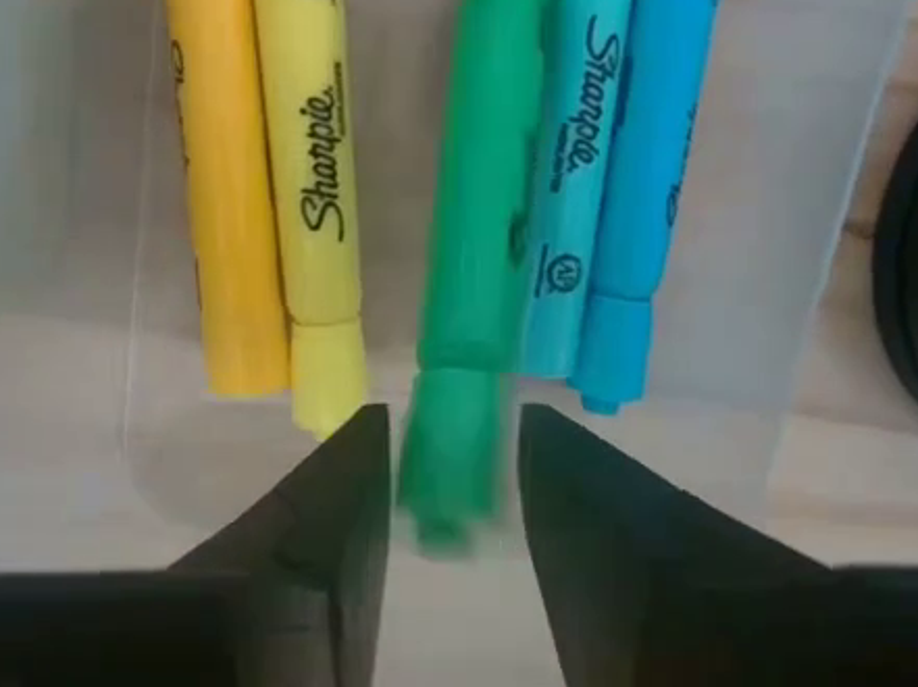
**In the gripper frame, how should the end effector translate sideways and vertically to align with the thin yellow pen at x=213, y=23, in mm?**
left: 45 mm, then up: 63 mm

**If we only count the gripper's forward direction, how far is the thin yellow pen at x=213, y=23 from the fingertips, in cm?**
4.4 cm

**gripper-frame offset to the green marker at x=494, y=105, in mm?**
right: 7 mm, then up: 49 mm, then forward: 27 mm

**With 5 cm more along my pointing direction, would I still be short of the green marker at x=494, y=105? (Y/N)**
N

